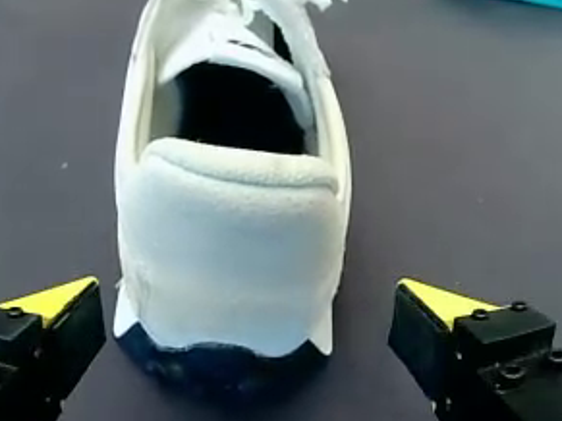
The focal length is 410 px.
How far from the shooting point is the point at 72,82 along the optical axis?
0.797 feet

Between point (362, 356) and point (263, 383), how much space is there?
45 mm

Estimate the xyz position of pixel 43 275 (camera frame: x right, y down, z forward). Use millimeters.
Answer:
(-114, 36, 173)

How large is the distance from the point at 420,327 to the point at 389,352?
9.0 cm

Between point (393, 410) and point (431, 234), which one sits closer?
point (393, 410)

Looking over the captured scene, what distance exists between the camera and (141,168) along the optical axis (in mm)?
75

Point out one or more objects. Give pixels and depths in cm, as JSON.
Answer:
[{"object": "shoe", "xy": [232, 157], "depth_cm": 7.2}]

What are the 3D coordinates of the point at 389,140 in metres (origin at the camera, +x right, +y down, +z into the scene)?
(0.068, -0.042, 0.245)

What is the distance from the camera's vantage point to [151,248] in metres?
0.09

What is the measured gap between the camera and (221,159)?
0.07 meters

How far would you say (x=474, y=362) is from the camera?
0.230ft

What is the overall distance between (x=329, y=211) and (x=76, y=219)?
0.517 feet

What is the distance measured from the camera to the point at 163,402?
15.4 centimetres

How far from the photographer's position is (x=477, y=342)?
7.0 centimetres

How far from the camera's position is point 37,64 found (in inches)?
9.83

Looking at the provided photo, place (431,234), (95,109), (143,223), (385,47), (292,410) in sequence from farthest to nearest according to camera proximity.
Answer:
(385,47), (95,109), (431,234), (292,410), (143,223)

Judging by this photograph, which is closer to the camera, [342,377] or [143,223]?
[143,223]

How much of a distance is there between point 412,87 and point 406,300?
212 mm
